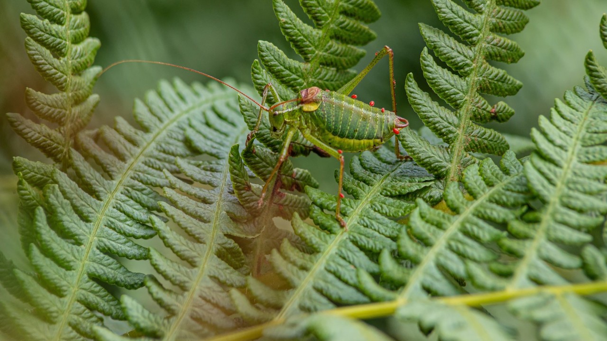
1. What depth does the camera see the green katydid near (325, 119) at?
11.2 cm from the camera.
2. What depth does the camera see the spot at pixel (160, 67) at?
15.6 cm from the camera.
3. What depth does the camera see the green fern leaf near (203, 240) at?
8.2 cm from the camera.
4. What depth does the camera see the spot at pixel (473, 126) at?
9.5 cm from the camera.
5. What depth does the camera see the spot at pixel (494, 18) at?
9.3 cm from the camera.
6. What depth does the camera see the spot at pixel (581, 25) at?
14.8 cm from the camera.
